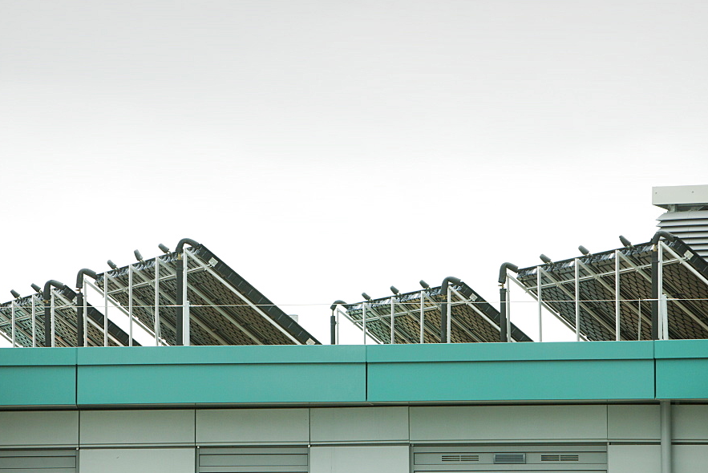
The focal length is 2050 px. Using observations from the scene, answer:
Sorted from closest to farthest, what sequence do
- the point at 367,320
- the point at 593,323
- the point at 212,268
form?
the point at 212,268, the point at 593,323, the point at 367,320

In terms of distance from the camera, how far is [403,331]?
32.0 m

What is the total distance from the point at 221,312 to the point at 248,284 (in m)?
1.74

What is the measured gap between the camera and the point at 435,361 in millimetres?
17421

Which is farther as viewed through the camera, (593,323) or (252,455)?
(593,323)

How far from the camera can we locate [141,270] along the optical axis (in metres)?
25.5

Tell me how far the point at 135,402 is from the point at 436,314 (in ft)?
41.7

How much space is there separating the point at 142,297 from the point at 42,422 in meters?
10.2

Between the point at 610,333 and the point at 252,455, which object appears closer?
the point at 252,455

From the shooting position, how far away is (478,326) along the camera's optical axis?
27.9 metres

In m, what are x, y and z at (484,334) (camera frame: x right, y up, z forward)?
(1.81, -1.36, 28.32)

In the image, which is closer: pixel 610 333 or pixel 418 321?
pixel 610 333

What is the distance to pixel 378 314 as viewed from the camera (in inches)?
1260

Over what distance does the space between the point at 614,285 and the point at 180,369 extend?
738 cm

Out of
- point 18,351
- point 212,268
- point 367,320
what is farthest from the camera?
point 367,320

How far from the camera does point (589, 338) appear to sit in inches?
1051

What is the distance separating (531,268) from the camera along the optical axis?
82.3 ft

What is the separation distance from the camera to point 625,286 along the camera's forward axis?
23.3 metres

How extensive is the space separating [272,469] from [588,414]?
2.88 metres

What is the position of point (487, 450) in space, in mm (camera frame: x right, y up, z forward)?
(1180, -1902, 18186)

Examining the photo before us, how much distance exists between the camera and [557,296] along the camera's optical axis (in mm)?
25786

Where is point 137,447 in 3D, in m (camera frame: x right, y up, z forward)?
(-1.94, -1.89, 18.36)

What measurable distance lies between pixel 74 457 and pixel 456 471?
3.46 m
